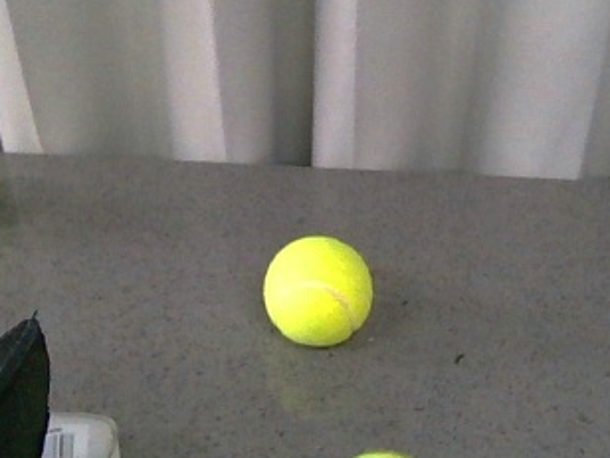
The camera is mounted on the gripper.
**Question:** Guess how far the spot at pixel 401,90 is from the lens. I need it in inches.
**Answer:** Maybe 25.9 inches.

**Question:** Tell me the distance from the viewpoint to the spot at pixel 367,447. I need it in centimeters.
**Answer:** It's roughly 44.1 centimeters from the lens.

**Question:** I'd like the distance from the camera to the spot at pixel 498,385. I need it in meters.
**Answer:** Depth: 0.480 meters.

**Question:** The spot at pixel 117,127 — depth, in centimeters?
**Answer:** Approximately 72.4 centimeters.

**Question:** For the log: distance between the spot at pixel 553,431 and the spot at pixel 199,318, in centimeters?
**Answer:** About 23.0 centimeters, straight-line.

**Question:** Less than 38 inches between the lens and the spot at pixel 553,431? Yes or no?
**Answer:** yes

